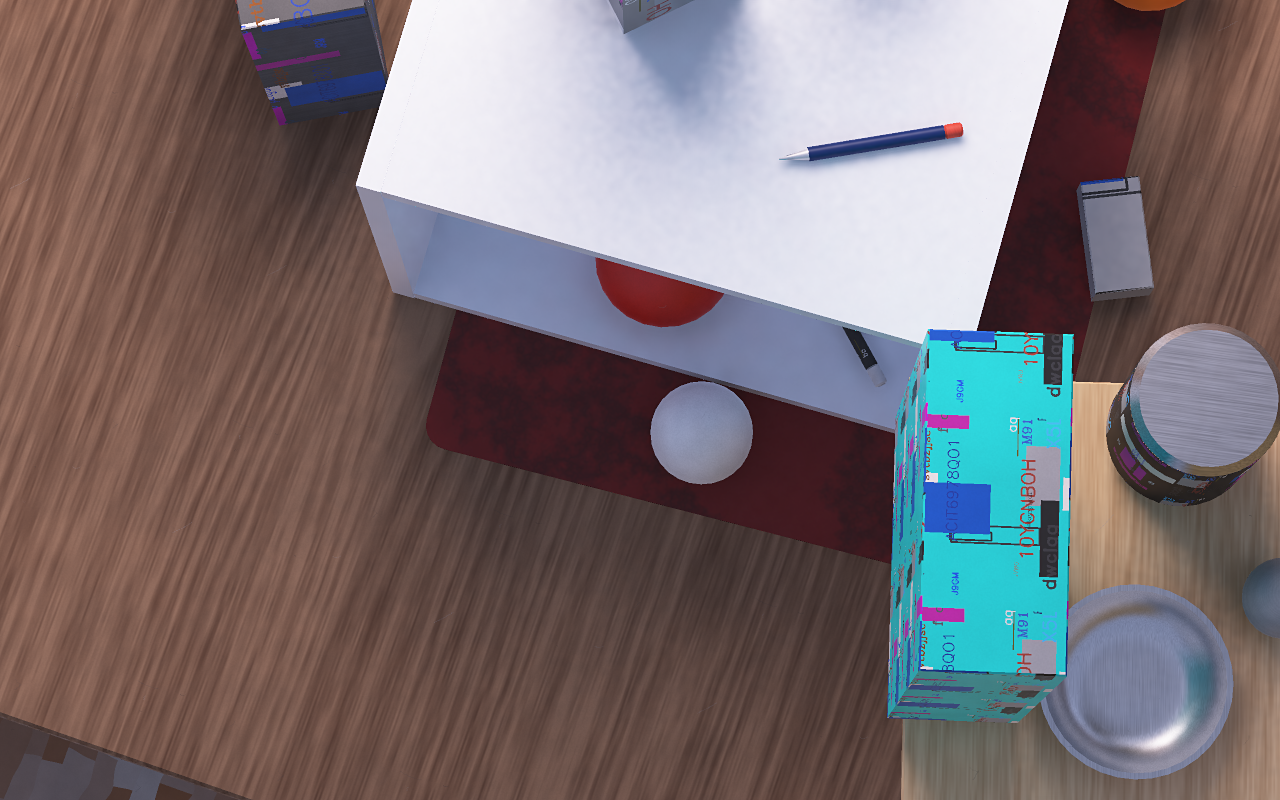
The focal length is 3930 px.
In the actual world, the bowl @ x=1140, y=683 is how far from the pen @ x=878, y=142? 0.30 m
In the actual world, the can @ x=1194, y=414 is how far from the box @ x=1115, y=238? 0.39 m
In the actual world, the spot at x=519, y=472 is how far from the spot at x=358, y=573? 0.11 m
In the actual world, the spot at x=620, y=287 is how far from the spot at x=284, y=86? 0.22 m
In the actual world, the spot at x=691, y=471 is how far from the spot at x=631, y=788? 0.18 m
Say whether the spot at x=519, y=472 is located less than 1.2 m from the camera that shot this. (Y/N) N
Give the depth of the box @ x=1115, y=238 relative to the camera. 2.24 m
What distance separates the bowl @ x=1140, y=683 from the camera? 1.95 m
